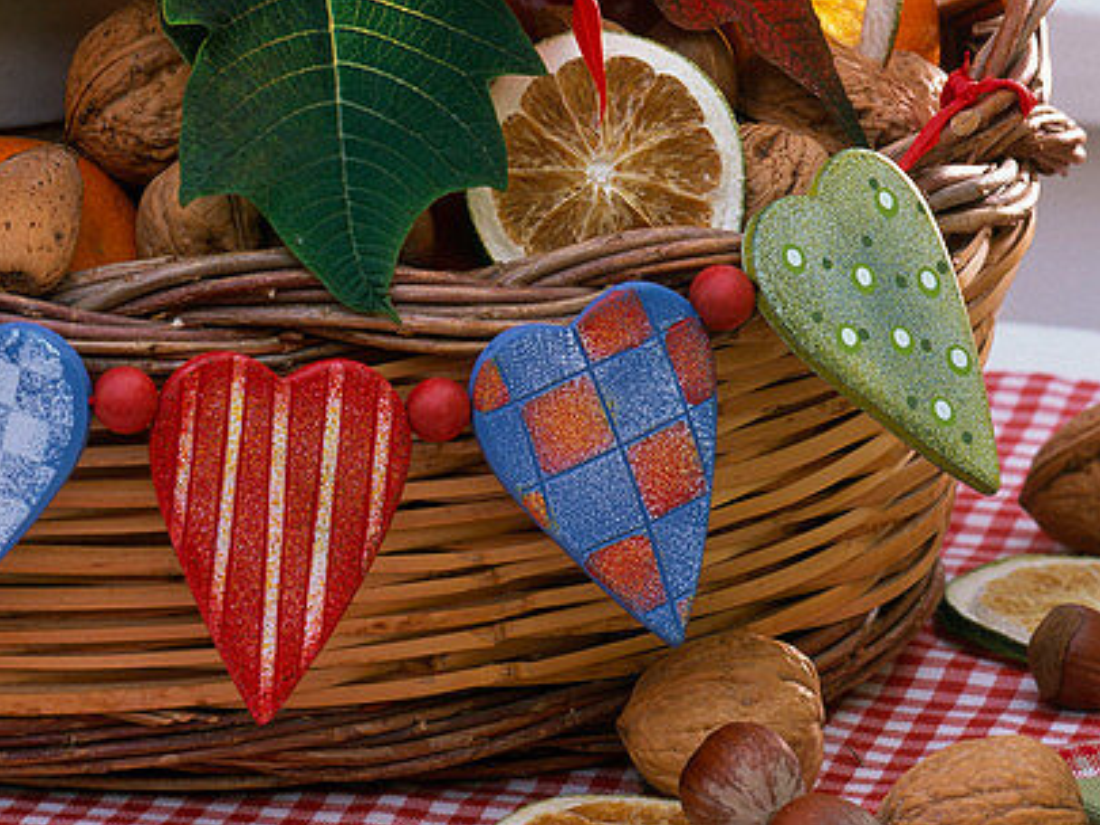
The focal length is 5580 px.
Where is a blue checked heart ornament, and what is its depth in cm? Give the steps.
Position in the image: (609, 440)
Edge pixels: (577, 316), (664, 639)
Apparent span = √((664 − 577)² + (639 − 316)²) = 335 px
Real span ≈ 6.8 cm
Depth = focal length × real span ÷ apparent span = 5580 × 6.8 ÷ 335 = 113.3 cm
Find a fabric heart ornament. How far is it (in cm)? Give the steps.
Position in the image: (275, 503)
Edge pixels: (262, 723), (281, 378)
Apparent span = √((281 − 262)² + (723 − 378)²) = 346 px
Real span ≈ 7.0 cm
Depth = focal length × real span ÷ apparent span = 5580 × 7.0 ÷ 346 = 112.9 cm
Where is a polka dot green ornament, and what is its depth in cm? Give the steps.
Position in the image: (878, 310)
Edge pixels: (808, 191), (992, 492)
Apparent span = √((992 − 808)² + (492 − 191)²) = 353 px
Real span ≈ 7.3 cm
Depth = focal length × real span ÷ apparent span = 5580 × 7.3 ÷ 353 = 115.4 cm
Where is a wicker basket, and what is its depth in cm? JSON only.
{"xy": [104, 560], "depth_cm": 114.8}
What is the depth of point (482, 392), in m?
1.137
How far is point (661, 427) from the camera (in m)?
1.140
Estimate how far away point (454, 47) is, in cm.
114.6
